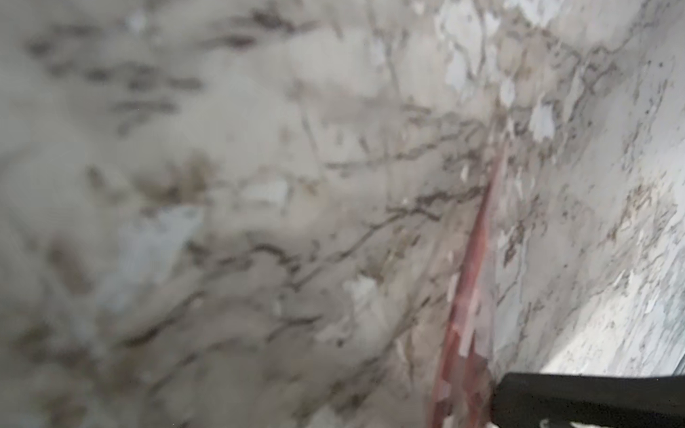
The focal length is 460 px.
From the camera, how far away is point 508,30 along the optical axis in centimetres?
8.5

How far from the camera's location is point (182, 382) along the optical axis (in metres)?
0.06

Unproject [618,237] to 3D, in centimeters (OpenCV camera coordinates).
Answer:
(11.0, 0.8, 16.5)

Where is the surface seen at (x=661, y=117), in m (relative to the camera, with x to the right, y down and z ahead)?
(0.125, -0.036, 0.162)

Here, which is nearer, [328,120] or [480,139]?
[328,120]

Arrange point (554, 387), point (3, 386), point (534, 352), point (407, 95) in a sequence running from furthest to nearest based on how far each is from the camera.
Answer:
point (534, 352) > point (554, 387) > point (407, 95) > point (3, 386)

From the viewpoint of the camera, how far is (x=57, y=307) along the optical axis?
50 mm

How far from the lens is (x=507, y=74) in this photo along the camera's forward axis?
0.09 meters

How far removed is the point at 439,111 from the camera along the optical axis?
3.06 inches

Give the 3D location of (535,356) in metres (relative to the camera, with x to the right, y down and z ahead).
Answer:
(0.062, 0.043, 0.136)

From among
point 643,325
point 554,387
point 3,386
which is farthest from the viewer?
point 643,325

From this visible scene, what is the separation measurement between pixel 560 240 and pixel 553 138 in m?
0.03

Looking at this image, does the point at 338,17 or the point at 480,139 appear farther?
the point at 480,139

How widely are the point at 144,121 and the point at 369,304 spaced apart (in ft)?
0.14

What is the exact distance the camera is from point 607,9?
0.362 feet

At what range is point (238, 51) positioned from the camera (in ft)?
0.18

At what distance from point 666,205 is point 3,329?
0.25m

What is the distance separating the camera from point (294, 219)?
0.211 ft

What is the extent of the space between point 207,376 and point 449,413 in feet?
0.22

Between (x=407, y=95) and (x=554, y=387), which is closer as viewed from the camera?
(x=407, y=95)

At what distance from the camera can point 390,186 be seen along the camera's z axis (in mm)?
74

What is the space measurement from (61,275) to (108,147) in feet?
0.04

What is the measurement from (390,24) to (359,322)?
4.4 centimetres
